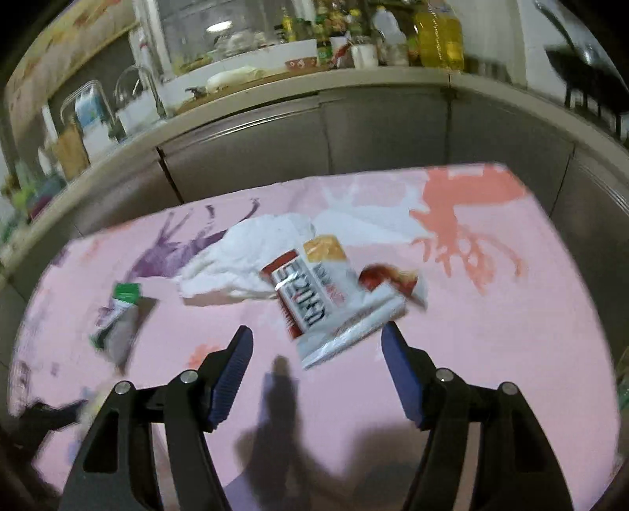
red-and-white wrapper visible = True
